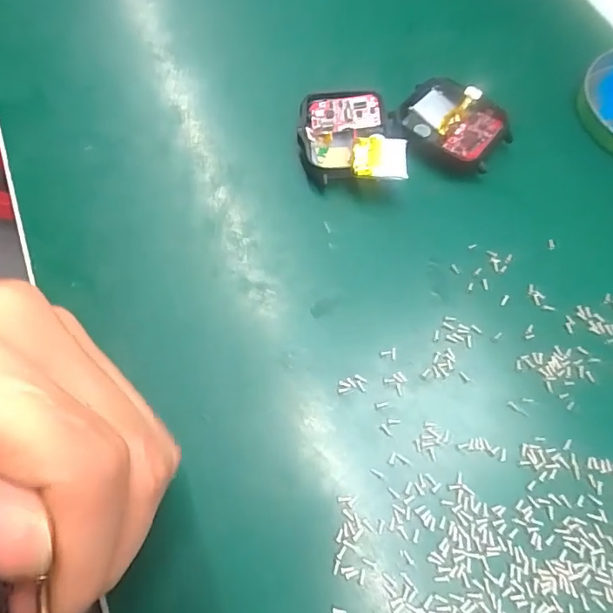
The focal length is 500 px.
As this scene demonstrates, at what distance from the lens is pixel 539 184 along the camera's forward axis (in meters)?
0.21

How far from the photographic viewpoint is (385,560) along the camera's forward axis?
154 mm

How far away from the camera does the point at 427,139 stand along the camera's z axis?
213 millimetres

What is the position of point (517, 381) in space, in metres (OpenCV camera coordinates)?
(0.075, 0.027, 0.177)

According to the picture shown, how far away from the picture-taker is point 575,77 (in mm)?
235

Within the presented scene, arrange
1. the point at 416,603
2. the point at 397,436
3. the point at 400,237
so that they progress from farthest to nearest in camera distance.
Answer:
the point at 400,237 → the point at 397,436 → the point at 416,603

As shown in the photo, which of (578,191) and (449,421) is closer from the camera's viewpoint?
(449,421)

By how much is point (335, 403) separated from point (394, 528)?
1.73 inches

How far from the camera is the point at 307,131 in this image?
211 mm

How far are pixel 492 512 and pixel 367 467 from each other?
0.04 metres

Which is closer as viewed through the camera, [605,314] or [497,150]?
[605,314]

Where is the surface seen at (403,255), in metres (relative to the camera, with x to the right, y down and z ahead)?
(0.039, -0.020, 0.198)

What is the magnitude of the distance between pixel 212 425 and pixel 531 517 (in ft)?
0.35

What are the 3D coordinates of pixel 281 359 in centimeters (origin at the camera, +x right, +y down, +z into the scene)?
(-0.9, 1.9, 18.3)

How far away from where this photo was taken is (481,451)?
0.549ft

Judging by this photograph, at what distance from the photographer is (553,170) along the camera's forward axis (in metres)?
0.22

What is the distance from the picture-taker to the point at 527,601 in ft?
0.49

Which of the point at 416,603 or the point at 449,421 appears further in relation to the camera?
the point at 449,421

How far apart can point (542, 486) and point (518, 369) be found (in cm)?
3.9

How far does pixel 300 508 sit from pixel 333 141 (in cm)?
14.9

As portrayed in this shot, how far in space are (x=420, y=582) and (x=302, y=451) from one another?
0.173 ft

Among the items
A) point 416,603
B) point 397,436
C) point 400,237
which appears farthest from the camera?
point 400,237

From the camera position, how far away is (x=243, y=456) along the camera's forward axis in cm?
16.8
